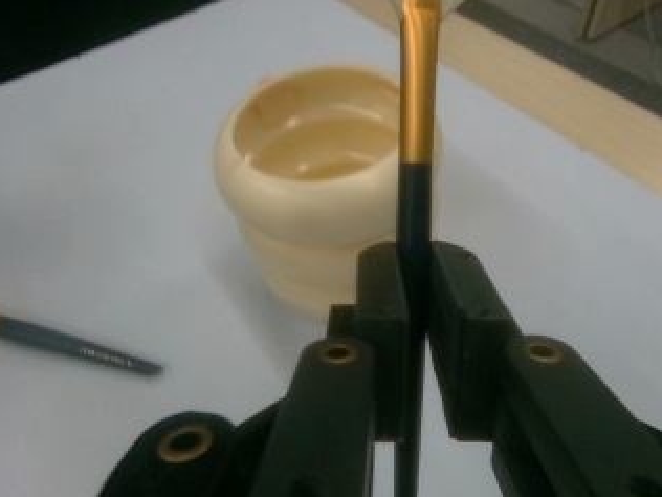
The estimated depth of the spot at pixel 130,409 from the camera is 235 mm.
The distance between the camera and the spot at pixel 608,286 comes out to 236 mm.
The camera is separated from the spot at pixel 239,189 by 187 mm.
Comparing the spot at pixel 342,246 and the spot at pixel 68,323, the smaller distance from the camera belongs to the spot at pixel 342,246.
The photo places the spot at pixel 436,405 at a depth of 214 mm.
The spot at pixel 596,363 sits 213 mm from the camera.
